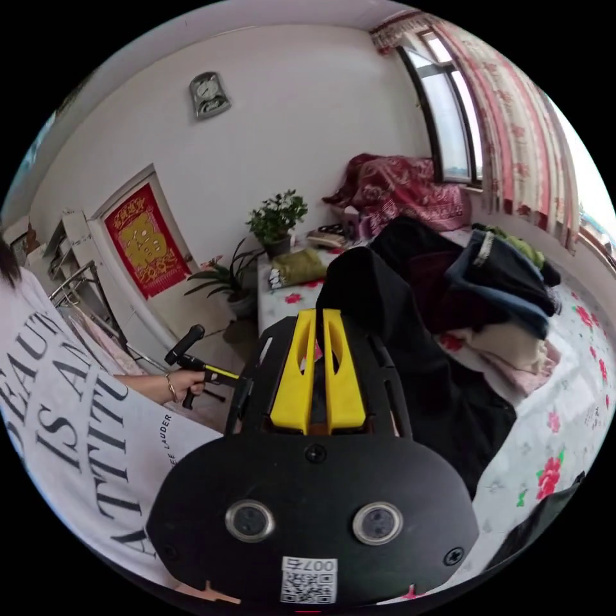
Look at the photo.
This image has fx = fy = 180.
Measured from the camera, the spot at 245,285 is 1.86 meters away.
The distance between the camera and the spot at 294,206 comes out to 1.19 meters.
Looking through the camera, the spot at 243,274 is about 1.79 meters away.
